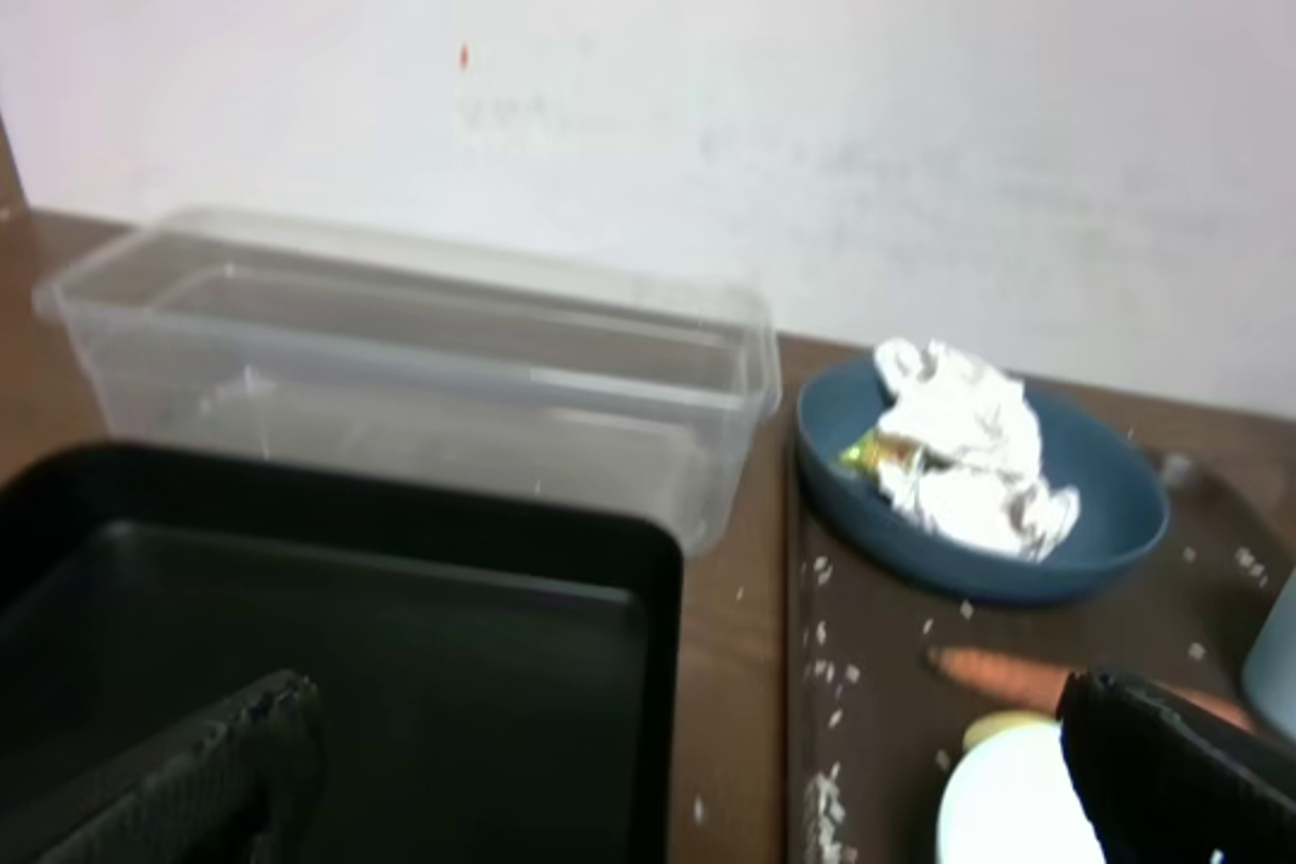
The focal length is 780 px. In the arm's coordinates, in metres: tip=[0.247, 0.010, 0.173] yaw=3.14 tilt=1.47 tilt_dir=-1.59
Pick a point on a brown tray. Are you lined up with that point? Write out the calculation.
Brown tray: at (1182, 603)
Where the gripper would land if it went straight down: below the image
Gap right in the image ≈ 0.298 m
Gap up in the image ≈ 0.239 m
Image right, in the arm's axes = (cos(yaw), sin(yaw)) = (cos(3.14), sin(3.14)) = (-1.000, 0.002)
Image up, in the arm's axes = (-sin(yaw), cos(yaw)) = (-0.002, -1.000)
Move = gap right × image right + gap up × image up = 0.298 × (-1.000, 0.002) + 0.239 × (-0.002, -1.000) = (-0.298, -0.238) m
Target = tip + move = (0.247, 0.010) + (-0.298, -0.238) = (-0.051, -0.228) m
Length of the move = √((-0.298)² + (-0.238)²) = 0.381 m
Lined up (within 0.02 m)? 0.381 ≥ 0.02, so no
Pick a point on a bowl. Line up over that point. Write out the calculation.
Bowl: at (1093, 459)
Where the gripper would land if it went straight down: below the image
Gap right in the image ≈ 0.263 m
Gap up in the image ≈ 0.315 m
Image right, in the arm's axes = (cos(yaw), sin(yaw)) = (cos(3.14), sin(3.14)) = (-1.000, 0.002)
Image up, in the arm's axes = (-sin(yaw), cos(yaw)) = (-0.002, -1.000)
Move = gap right × image right + gap up × image up = 0.263 × (-1.000, 0.002) + 0.315 × (-0.002, -1.000) = (-0.264, -0.314) m
Target = tip + move = (0.247, 0.010) + (-0.264, -0.314) = (-0.017, -0.304) m
Length of the move = √((-0.264)² + (-0.314)²) = 0.410 m
Lined up already (within 0.02 m)? 0.410 ≥ 0.02, so no
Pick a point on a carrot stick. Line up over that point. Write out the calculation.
Carrot stick: at (1023, 682)
Where the gripper would land if it went straight down: below the image
Gap right in the image ≈ 0.171 m
Gap up in the image ≈ 0.158 m
Image right, in the arm's axes = (cos(yaw), sin(yaw)) = (cos(3.14), sin(3.14)) = (-1.000, 0.002)
Image up, in the arm's axes = (-sin(yaw), cos(yaw)) = (-0.002, -1.000)
Move = gap right × image right + gap up × image up = 0.171 × (-1.000, 0.002) + 0.158 × (-0.002, -1.000) = (-0.171, -0.158) m
Target = tip + move = (0.247, 0.010) + (-0.171, -0.158) = (0.076, -0.148) m
Length of the move = √((-0.171)² + (-0.158)²) = 0.233 m
Lined up already (within 0.02 m)? 0.233 ≥ 0.02, so no
